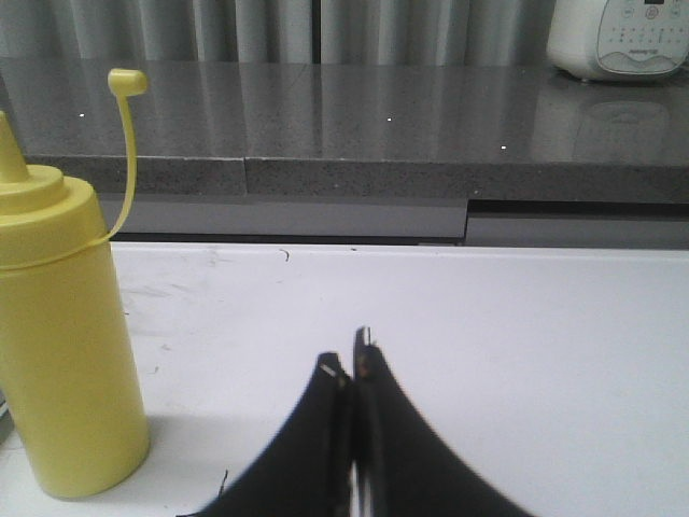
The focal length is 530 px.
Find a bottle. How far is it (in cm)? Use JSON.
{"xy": [65, 345], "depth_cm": 24.6}
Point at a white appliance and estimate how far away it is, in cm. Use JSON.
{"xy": [619, 37], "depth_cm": 81.4}
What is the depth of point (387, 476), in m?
0.068
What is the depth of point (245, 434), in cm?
33.0
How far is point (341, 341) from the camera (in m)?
0.413
